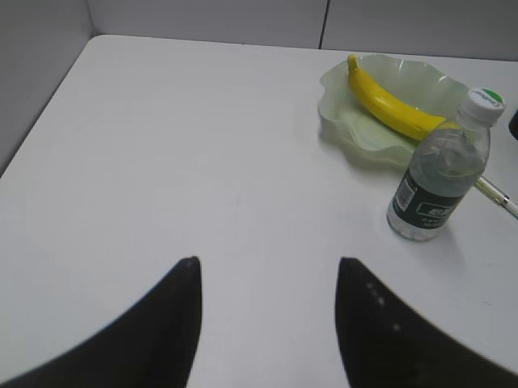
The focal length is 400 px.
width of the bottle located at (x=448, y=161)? Approximately 5.8 cm.
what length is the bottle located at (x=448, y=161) Approximately 16.7 cm.
